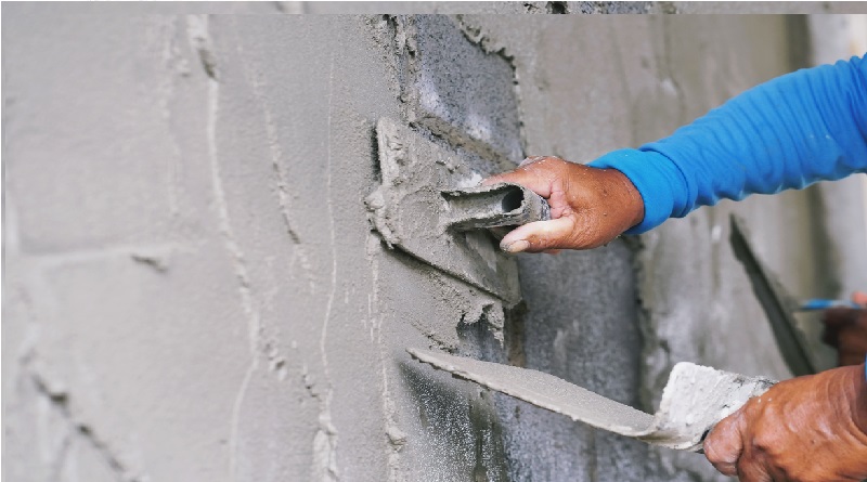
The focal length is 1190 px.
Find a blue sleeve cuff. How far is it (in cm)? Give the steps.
Position in the image: (649, 183)
Edges: (619, 150), (674, 212)
Apparent span = sqrt((674 - 619)**2 + (212 - 150)**2) = 83 px
Physical span ~ 7.5 cm
Depth = focal length * physical span / apparent span = 1190 * 7.5 / 83 = 107.5 cm
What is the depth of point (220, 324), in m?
0.766
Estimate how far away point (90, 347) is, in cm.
69.8
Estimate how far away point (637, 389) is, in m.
1.368
